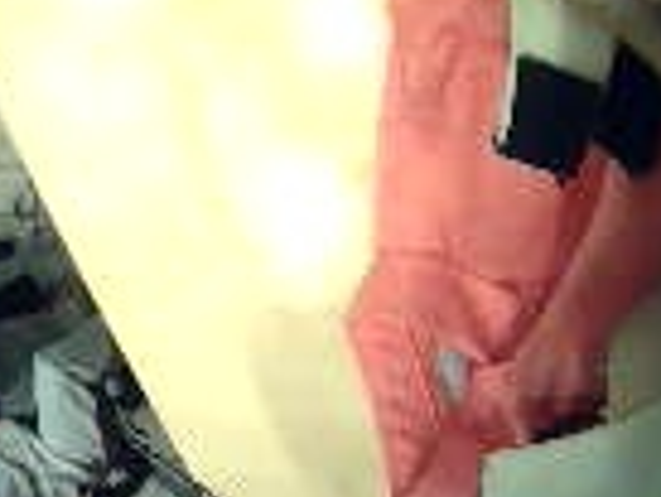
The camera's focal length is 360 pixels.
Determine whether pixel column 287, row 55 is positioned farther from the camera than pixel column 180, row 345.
No.
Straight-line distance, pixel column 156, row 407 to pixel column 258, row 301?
22.6 centimetres.
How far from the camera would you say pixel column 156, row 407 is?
38.2 centimetres.
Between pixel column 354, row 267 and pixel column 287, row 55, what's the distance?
13.8 centimetres.
